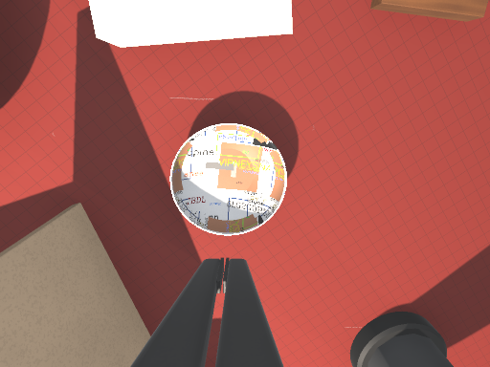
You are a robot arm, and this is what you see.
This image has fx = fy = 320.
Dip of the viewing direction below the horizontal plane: 73°
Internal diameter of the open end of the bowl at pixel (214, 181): 84 millimetres
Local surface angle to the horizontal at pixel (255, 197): 33°
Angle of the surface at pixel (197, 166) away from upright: 61°
